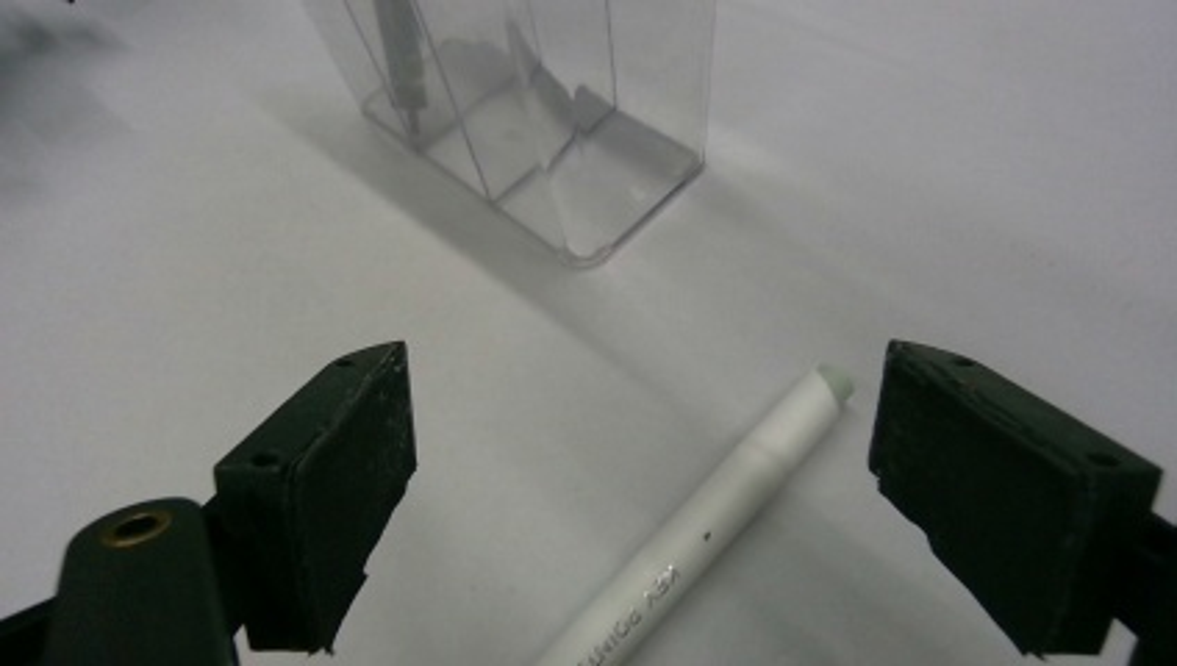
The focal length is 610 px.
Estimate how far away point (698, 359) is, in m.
0.162
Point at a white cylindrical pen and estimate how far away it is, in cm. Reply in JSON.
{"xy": [664, 570], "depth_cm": 13.2}
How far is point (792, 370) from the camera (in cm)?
15.7
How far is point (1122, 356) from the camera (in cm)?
14.8
